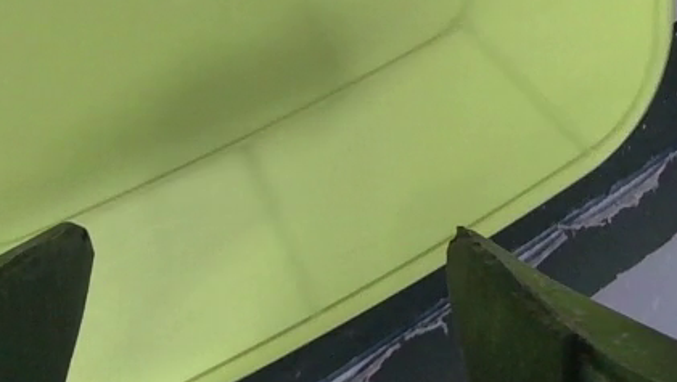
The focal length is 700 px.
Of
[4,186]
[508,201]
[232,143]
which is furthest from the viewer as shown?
[508,201]

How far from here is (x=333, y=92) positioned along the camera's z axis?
0.19m

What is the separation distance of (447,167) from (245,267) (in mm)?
69

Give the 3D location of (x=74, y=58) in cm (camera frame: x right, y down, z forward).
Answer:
(-6.3, -3.1, 16.0)

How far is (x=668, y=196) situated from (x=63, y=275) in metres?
0.34

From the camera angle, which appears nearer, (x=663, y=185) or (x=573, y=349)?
(x=573, y=349)

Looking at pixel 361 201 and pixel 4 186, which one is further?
pixel 361 201

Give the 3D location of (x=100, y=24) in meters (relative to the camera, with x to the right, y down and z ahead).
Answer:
(-0.056, -0.039, 0.159)

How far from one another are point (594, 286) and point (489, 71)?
0.21m

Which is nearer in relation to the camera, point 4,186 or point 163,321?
point 4,186

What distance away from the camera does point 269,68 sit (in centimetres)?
18.1

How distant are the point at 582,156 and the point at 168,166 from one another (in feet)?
0.46

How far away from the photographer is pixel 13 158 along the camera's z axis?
162mm

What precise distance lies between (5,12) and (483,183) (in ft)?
0.48

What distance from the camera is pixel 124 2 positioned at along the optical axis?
0.16m

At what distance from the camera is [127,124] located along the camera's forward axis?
0.560ft

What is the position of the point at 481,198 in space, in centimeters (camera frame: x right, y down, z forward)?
(4.6, 0.2, 22.7)

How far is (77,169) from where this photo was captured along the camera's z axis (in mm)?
170

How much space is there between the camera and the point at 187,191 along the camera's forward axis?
0.604 ft

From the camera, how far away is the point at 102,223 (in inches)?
7.00

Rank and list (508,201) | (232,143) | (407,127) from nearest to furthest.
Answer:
(232,143)
(407,127)
(508,201)

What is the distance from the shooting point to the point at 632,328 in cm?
9.3

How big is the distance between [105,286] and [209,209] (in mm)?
35
